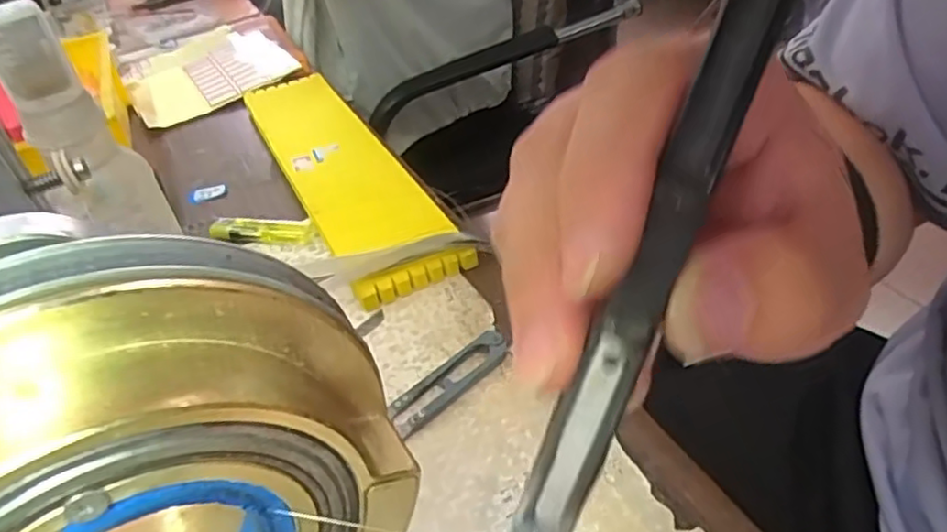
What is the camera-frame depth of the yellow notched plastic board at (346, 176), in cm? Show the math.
Edges: (303, 76), (424, 287)
Physical size across the view ≈ 19.7 cm
Apparent size = √((424 - 303)² + (287 - 76)²) = 243 px
Focal length ≈ 650 px
Distance from the camera = focal length · physical size / apparent size = 650 · 19.7 / 243 = 52.7 cm
